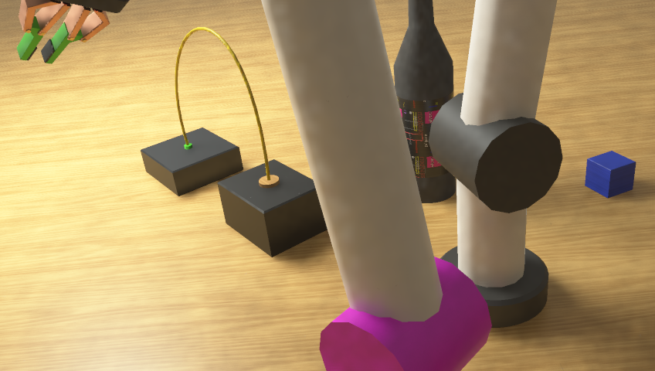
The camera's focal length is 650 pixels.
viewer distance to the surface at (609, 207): 82.5 cm
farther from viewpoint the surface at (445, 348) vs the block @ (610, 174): the block @ (610, 174)
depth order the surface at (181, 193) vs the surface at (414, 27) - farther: the surface at (181, 193)
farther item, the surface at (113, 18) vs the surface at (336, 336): the surface at (113, 18)
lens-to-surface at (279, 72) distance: 147.2 cm
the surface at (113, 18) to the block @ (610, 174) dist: 184.7 cm
